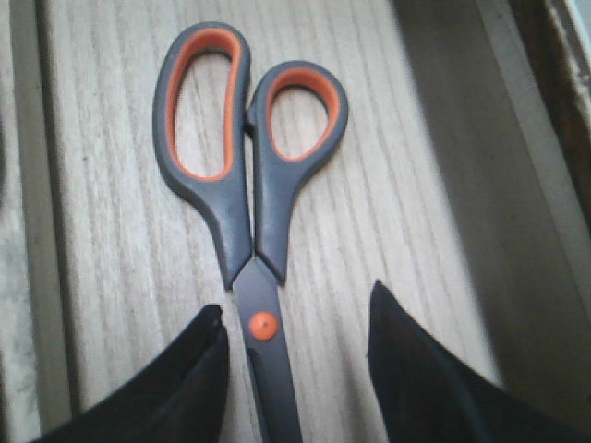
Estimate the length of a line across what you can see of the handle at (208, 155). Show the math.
True size: about 3.3 cm
Endpoints: (156, 156), (243, 155)
Apparent size = sqrt((243 - 156)^2 + (156 - 155)^2) = 87 px
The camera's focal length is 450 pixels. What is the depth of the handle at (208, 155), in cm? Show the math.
Distance from the camera = focal length * true size / apparent size = 450 * 3.3 / 87 = 17.1 cm
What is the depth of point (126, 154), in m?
0.17
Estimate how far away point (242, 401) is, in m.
0.16
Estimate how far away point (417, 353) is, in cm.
8.6
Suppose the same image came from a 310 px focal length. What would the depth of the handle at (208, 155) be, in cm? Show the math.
Distance from the camera = focal length * true size / apparent size = 310 * 3.3 / 87 = 11.8 cm
